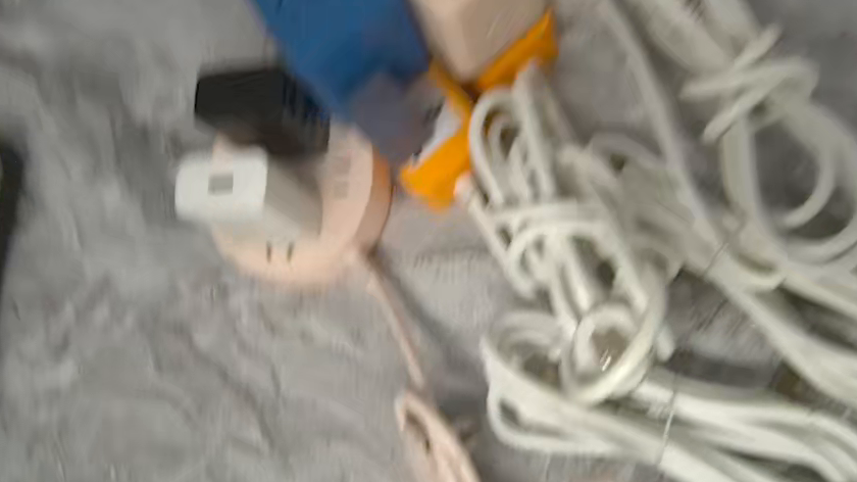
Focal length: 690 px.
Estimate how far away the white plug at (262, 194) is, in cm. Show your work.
Physical size: about 7.1 cm
Edge pixels: (174, 188), (318, 198)
Apparent size = sqrt((318 - 174)^2 + (198 - 188)^2) = 144 px
Distance = focal length * physical size / apparent size = 690 * 7.1 / 144 = 34.0 cm
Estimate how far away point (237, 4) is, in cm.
44.0
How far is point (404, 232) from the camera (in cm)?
38.6
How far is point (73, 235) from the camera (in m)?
0.436
